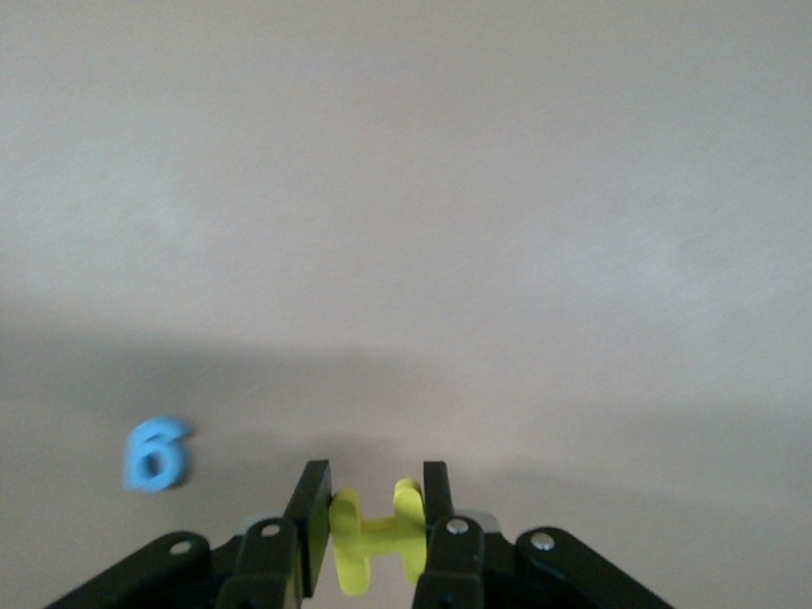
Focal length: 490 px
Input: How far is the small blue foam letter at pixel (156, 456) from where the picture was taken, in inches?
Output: 9 inches
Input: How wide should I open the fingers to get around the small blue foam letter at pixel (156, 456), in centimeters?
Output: 3 centimeters
